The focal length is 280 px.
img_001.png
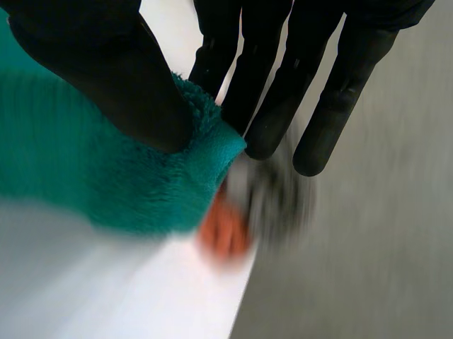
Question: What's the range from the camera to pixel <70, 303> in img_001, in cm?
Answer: 17.0 cm

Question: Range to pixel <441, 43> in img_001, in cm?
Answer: 51.8 cm

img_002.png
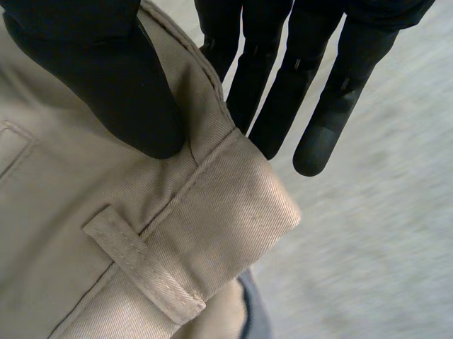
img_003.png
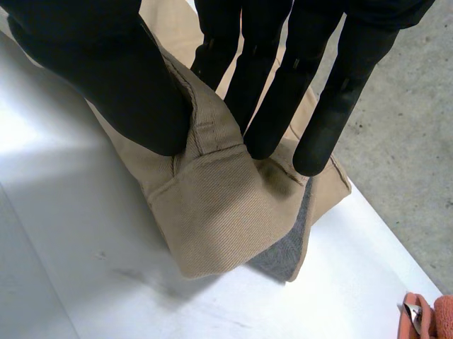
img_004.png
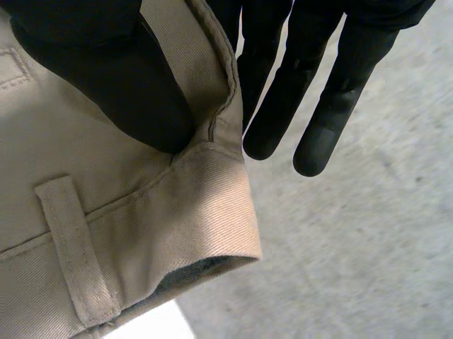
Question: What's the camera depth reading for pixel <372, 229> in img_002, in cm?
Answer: 49.2 cm

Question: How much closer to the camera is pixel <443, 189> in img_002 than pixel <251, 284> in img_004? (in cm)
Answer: 15.7 cm

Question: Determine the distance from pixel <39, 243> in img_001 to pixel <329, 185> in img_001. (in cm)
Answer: 63.9 cm

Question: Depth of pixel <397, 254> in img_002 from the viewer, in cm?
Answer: 47.5 cm

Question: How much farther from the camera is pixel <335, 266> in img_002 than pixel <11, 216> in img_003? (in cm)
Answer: 39.7 cm

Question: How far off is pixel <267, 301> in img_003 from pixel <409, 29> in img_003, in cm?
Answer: 52.2 cm

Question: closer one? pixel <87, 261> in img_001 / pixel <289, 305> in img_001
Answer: pixel <87, 261> in img_001

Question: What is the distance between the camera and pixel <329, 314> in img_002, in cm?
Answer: 49.8 cm

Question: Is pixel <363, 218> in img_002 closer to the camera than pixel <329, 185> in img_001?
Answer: yes

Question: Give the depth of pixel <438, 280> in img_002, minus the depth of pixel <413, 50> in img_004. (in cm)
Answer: -10.9 cm

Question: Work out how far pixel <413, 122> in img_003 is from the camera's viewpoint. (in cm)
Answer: 48.6 cm

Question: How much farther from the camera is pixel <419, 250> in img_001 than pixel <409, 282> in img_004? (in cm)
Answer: 13.2 cm

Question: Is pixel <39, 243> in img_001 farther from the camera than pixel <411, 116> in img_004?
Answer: no

